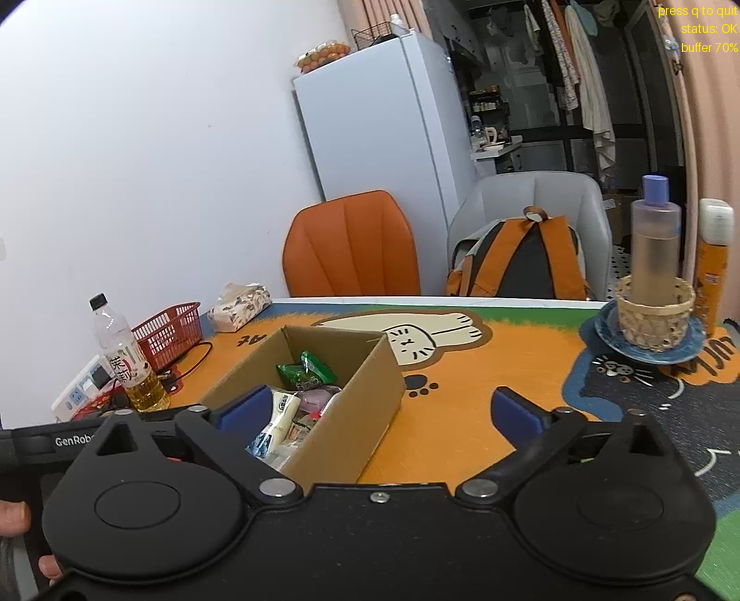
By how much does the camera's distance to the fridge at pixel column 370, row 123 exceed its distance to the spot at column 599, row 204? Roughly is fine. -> Depth difference is 431 mm.
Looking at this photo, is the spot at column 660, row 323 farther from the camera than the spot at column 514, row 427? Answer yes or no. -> yes
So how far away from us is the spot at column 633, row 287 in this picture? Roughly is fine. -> I'd estimate 339 mm.
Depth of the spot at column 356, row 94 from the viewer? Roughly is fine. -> I'd estimate 1078 mm.
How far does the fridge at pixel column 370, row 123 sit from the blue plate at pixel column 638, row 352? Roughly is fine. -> Approximately 1121 mm.
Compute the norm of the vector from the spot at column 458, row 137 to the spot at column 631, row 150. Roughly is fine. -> 2328 mm or so.
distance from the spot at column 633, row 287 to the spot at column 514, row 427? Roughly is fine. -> Roughly 357 mm.
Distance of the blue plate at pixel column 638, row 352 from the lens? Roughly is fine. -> Somewhere near 316 mm.
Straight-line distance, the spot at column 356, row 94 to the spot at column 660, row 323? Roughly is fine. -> Close to 1174 mm.
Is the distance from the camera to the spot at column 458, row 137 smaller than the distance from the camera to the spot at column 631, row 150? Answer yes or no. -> yes
